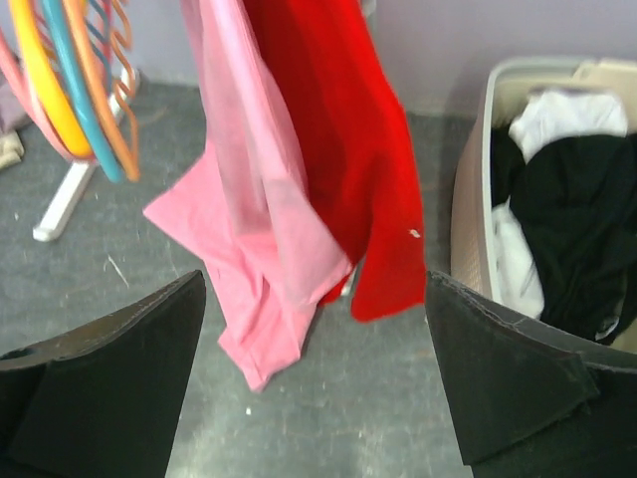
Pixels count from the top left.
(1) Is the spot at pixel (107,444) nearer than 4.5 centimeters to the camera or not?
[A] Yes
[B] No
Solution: [B]
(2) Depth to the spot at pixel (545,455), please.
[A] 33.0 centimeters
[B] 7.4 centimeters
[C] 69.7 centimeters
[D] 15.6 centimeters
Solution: [B]
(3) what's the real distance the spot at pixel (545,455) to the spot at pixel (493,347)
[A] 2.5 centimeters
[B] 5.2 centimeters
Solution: [A]
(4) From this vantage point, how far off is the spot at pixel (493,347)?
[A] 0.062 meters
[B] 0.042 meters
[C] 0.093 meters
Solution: [C]
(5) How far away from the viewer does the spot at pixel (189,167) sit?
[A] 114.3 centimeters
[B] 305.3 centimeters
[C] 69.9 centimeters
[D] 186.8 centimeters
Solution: [C]
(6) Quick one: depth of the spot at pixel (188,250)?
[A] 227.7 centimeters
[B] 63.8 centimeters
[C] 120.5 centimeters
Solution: [B]
